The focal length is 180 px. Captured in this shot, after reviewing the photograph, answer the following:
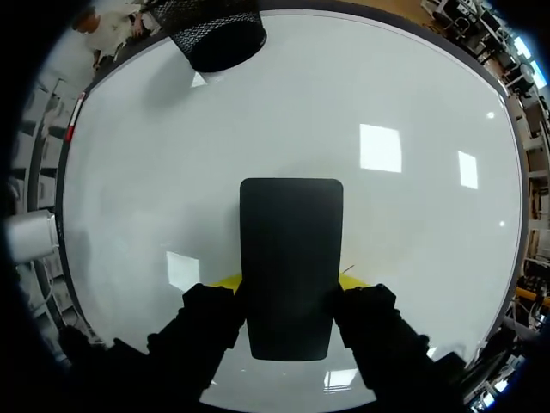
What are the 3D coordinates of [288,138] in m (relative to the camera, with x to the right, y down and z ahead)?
(0.002, -0.046, 0.117)

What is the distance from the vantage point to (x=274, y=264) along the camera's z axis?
0.083m

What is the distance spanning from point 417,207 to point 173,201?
18.8 cm

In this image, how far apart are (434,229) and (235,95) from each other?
0.190 metres

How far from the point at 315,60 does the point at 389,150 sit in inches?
3.79

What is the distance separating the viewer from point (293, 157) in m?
0.116

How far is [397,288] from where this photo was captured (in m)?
0.110

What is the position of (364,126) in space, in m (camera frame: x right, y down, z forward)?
(0.057, -0.057, 0.112)

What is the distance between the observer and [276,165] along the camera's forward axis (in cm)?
11.7

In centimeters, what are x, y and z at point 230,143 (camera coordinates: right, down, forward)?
(-3.9, -4.5, 12.0)

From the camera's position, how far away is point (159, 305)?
0.127 meters

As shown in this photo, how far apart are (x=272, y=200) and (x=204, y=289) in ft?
0.185

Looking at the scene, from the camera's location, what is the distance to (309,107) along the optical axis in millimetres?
115

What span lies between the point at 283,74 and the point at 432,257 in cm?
19.2

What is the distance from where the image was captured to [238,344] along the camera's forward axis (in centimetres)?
12.1

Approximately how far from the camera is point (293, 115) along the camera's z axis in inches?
4.58

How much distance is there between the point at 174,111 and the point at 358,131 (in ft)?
0.509

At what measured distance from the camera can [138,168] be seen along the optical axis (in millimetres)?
127
